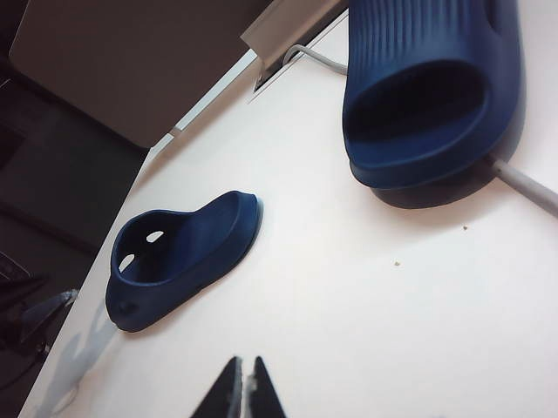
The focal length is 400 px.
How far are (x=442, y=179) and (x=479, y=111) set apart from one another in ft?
0.153

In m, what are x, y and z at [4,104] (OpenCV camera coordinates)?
(-2.183, -0.812, 3.101)

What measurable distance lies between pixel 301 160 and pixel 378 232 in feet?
0.494

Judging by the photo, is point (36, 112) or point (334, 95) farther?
point (36, 112)

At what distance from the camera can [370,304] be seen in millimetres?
225

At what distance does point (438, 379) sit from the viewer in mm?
174

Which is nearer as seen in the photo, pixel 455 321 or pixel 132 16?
pixel 455 321

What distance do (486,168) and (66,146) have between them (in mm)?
3641

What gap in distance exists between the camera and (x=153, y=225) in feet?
1.467

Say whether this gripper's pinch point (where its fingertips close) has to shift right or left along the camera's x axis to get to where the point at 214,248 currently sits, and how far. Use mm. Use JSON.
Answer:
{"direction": "left", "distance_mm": 55}

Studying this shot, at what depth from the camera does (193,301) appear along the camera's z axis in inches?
15.58

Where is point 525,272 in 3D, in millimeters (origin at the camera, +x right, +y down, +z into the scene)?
(103, 28, 171)

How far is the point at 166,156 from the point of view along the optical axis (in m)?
0.868

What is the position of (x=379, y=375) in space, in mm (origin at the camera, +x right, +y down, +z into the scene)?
(47, 83, 197)

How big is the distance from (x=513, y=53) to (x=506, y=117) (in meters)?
0.052

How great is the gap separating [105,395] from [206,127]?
47.6cm

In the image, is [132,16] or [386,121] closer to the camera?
[386,121]

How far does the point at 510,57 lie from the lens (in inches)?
8.58

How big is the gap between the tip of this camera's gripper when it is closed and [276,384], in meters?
0.169

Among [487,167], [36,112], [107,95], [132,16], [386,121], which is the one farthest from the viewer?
[36,112]

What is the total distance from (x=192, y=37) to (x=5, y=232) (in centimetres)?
275.9

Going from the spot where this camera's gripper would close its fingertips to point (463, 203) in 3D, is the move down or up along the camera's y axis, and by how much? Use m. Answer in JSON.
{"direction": "up", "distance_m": 0.040}

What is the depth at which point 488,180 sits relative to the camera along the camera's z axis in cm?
20.9

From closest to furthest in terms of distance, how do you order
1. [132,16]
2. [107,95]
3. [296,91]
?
[296,91]
[132,16]
[107,95]

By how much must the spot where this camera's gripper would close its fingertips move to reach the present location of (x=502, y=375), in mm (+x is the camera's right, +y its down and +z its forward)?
(94, 29, 60)

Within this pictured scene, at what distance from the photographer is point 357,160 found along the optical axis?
246 millimetres

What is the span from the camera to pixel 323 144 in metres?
0.365
